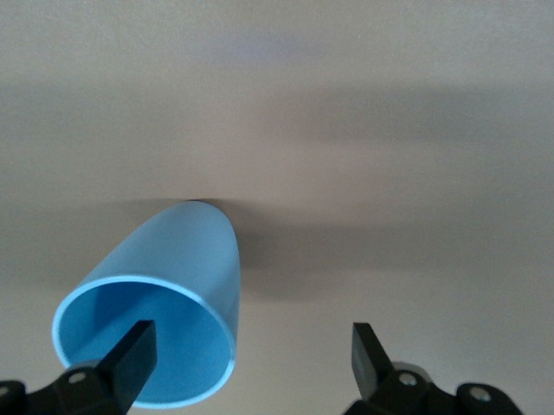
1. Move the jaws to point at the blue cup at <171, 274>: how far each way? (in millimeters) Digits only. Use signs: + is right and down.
[-33, -36]
